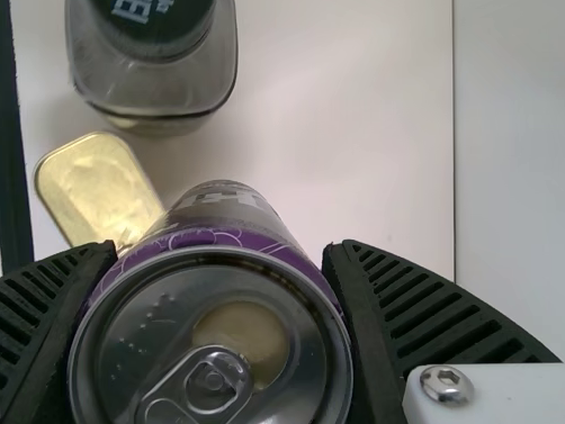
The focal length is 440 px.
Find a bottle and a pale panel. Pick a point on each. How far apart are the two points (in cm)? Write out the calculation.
Bottle: at (154, 81), depth ≈ 15.9 cm
Pale panel: at (536, 181), depth ≈ 26.9 cm
Offset across the image ≈ 21.0 cm
Depth offset = 26.9 - 15.9 = 11.0 cm
Straight-line distance = sqrt(offset across the image^2 + depth offset^2) = sqrt(21.0^2 + 11.0^2) = 23.7 cm
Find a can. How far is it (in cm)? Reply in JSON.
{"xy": [166, 354], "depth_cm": 8.3}
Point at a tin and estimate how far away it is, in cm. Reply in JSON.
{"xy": [95, 181], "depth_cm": 23.8}
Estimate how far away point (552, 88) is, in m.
0.253
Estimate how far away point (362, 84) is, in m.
0.314
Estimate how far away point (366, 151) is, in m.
0.319
